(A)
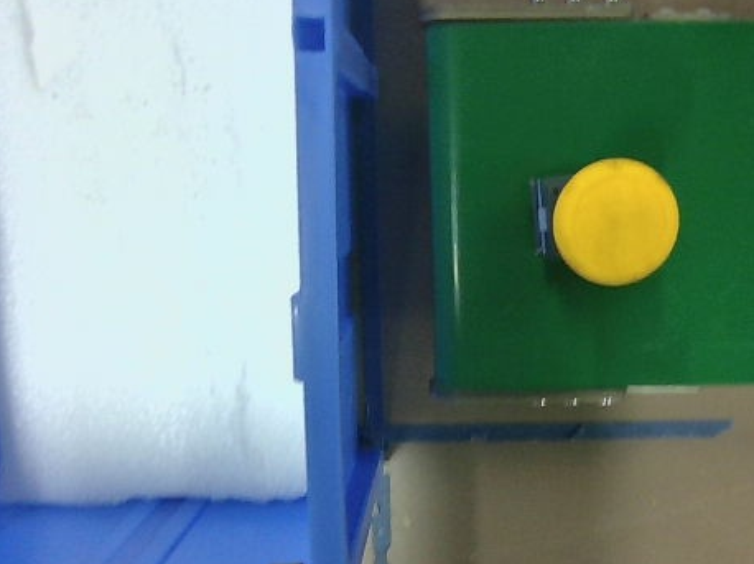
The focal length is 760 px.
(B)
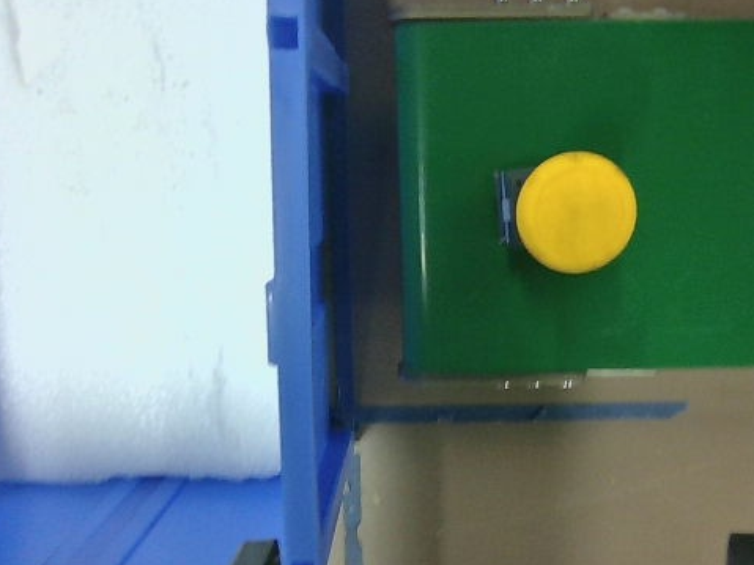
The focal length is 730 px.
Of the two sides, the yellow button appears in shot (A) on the right.
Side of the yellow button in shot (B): right.
